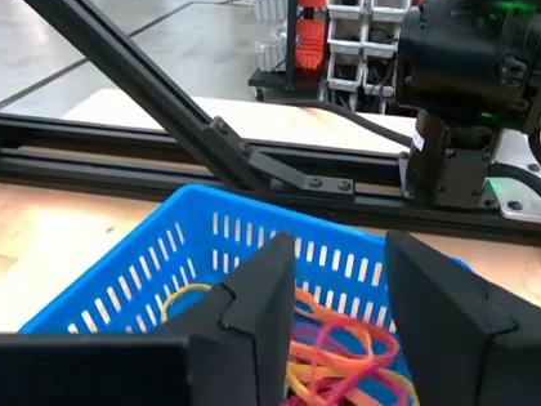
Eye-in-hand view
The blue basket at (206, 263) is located 14.4 centimetres from the end effector's fingertips.
